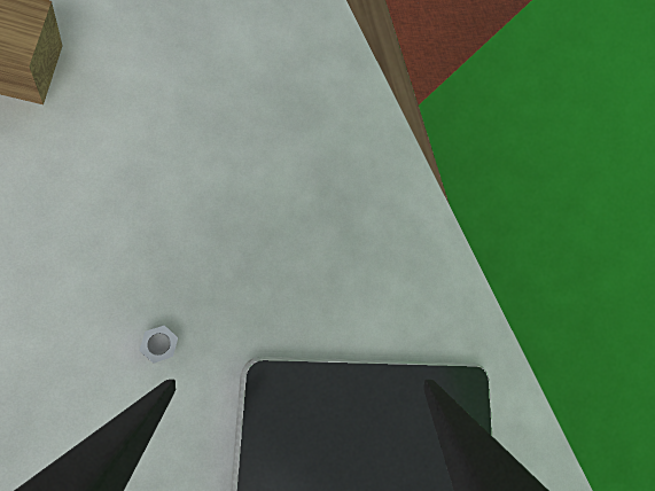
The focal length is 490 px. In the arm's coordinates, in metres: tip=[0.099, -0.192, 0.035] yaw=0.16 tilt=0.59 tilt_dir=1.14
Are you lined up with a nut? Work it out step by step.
Nut: at (153, 333)
Going straight down, the gripper lands at: (238, 376)
Offset right in the image ≈ -0.044 m
Offset up in the image ≈ 0.020 m
Image right, in the arm's axes = (cos(yaw), sin(yaw)) = (cos(0.16), sin(0.16)) = (0.987, 0.159)
Image up, in the arm's axes = (-sin(yaw), cos(yaw)) = (-0.159, 0.987)
Move = offset right · image right + offset up · image up = -0.044 · (0.987, 0.159) + 0.020 · (-0.159, 0.987) = (-0.047, 0.013) m
Target = tip + move = (0.099, -0.192) + (-0.047, 0.013) = (0.052, -0.179) m
Length of the move = √((-0.047)² + 0.013²) = 0.049 m
Lined up (within 0.02 m)? 0.049 ≥ 0.02, so no
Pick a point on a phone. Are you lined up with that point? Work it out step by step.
Phone: at (347, 423)
Going straight down, the gripper lands at: (238, 376)
Offset right in the image ≈ 0.059 m
Offset up in the image ≈ -0.026 m
Image right, in the arm's axes = (cos(yaw), sin(yaw)) = (cos(0.16), sin(0.16)) = (0.987, 0.159)
Image up, in the arm's axes = (-sin(yaw), cos(yaw)) = (-0.159, 0.987)
Move = offset right · image right + offset up · image up = 0.059 · (0.987, 0.159) + (-0.026) · (-0.159, 0.987) = (0.062, -0.016) m
Target = tip + move = (0.099, -0.192) + (0.062, -0.016) = (0.161, -0.208) m
Length of the move = √(0.062² + (-0.016)²) = 0.064 m
Lined up (within 0.02 m)? 0.064 ≥ 0.02, so no
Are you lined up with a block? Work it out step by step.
Block: at (16, 43)
Going straight down, the gripper lands at: (238, 376)
Offset right in the image ≈ -0.118 m
Offset up in the image ≈ 0.149 m
Image right, in the arm's axes = (cos(yaw), sin(yaw)) = (cos(0.16), sin(0.16)) = (0.987, 0.159)
Image up, in the arm's axes = (-sin(yaw), cos(yaw)) = (-0.159, 0.987)
Move = offset right · image right + offset up · image up = -0.118 · (0.987, 0.159) + 0.149 · (-0.159, 0.987) = (-0.140, 0.128) m
Target = tip + move = (0.099, -0.192) + (-0.140, 0.128) = (-0.041, -0.064) m
Length of the move = √((-0.140)² + 0.128²) = 0.190 m
Lined up (within 0.02 m)? 0.190 ≥ 0.02, so no
